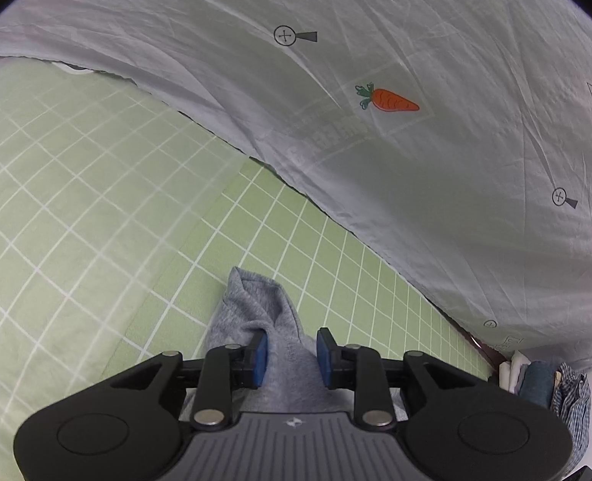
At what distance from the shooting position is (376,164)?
36.2 cm

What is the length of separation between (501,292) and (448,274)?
0.118 meters

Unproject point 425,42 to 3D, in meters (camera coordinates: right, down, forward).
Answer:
(0.136, -0.216, 0.226)

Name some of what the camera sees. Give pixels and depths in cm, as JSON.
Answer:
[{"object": "grey fleece garment", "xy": [255, 306], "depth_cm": 21.6}, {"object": "green checked sheet", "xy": [102, 218], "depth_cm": 20.9}]

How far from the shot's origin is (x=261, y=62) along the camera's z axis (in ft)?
0.979

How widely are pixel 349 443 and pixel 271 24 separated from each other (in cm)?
36.3

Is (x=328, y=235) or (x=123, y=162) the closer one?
(x=123, y=162)

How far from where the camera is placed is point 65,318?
15.5 cm

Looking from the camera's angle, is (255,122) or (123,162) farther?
(255,122)

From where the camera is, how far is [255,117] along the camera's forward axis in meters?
0.356

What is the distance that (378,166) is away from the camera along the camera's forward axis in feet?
1.194

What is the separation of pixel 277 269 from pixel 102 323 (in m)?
0.185

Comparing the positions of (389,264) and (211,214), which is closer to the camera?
(211,214)

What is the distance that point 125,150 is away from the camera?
0.255 meters

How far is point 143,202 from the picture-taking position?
0.795ft

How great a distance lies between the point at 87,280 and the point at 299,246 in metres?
0.234

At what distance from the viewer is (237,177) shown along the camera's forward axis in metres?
0.335

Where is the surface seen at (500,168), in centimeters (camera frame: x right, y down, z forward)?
(25.9, -9.8, 28.7)
